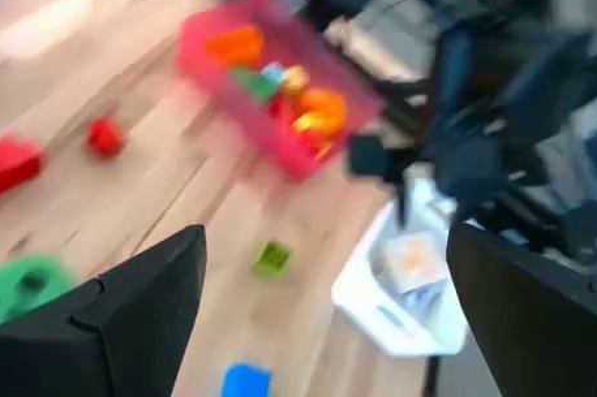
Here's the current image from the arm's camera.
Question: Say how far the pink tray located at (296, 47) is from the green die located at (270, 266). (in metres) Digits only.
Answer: 0.371

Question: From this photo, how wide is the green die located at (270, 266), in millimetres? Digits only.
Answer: 35

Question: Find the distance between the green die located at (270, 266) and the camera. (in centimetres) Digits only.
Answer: 45.9

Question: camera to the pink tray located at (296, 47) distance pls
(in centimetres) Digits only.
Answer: 67.6

